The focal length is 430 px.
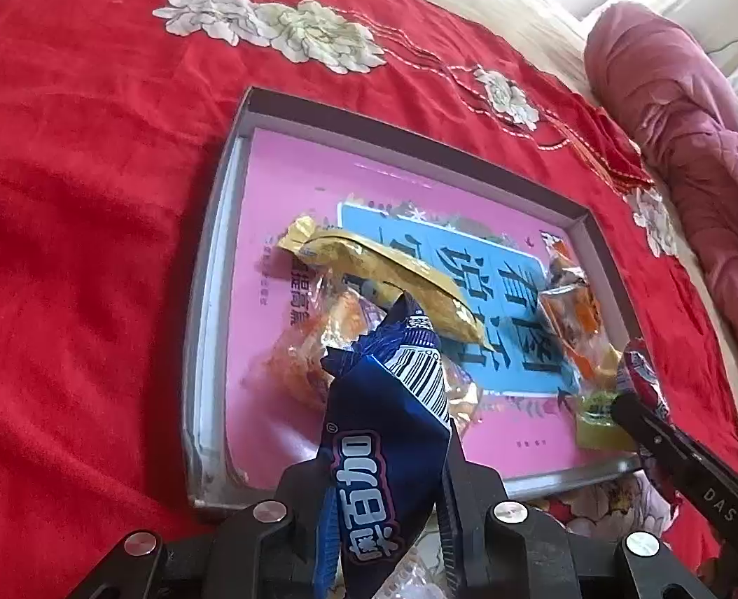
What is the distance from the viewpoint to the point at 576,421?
0.242 metres

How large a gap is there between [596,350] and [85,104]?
346 millimetres

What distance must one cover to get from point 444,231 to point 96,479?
23.9 cm

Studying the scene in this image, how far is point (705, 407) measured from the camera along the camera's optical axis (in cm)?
36.9

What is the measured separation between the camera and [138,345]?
15.7cm

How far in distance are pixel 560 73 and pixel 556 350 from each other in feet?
2.156

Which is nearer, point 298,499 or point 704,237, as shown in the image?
point 298,499

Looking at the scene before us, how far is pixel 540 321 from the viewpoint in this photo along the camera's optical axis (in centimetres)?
27.7

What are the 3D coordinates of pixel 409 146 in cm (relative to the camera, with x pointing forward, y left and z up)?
(28.0, -2.7, 10.4)

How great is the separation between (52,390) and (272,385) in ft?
0.302

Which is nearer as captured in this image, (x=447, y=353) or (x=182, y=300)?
(x=182, y=300)

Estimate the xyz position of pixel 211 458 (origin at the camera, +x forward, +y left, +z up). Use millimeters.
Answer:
(144, 58, -58)

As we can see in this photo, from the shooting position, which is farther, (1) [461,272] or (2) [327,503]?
(1) [461,272]

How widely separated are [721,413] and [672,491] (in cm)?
33.1

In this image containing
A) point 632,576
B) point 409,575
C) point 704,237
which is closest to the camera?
point 632,576

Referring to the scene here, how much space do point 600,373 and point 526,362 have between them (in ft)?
0.177

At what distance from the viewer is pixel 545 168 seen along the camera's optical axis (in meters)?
0.386

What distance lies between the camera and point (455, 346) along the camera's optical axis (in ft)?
0.751

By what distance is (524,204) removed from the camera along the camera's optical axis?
33.3 centimetres

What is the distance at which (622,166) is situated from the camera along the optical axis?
0.477 m

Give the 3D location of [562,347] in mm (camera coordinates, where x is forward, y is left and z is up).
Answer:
(274, -133, -32)

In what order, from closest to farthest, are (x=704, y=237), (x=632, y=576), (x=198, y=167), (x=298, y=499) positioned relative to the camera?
(x=632, y=576) → (x=298, y=499) → (x=198, y=167) → (x=704, y=237)

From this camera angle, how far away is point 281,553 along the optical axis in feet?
0.228
